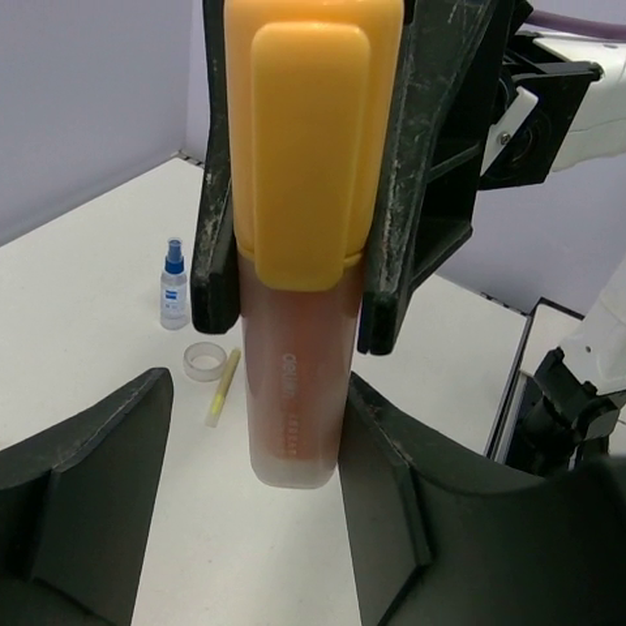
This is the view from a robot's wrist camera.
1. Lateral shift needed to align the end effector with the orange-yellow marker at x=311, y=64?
Right by 0.4 in
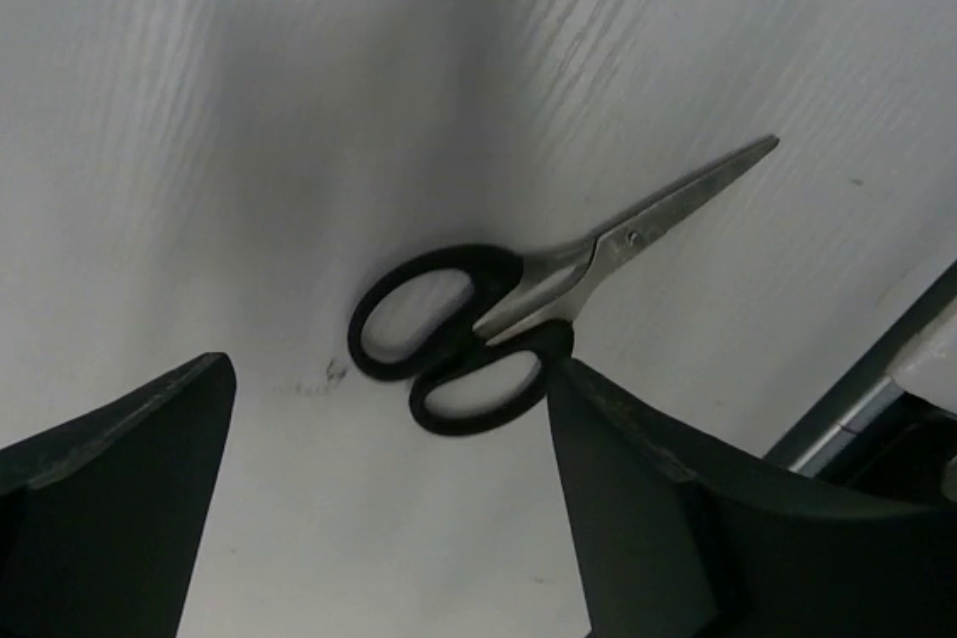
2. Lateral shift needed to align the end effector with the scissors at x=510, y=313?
Right by 1.2 in
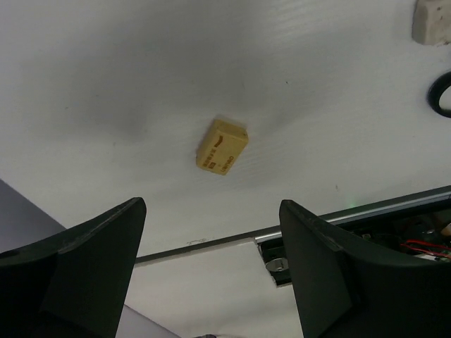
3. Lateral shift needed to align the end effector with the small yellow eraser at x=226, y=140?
Right by 0.3 in
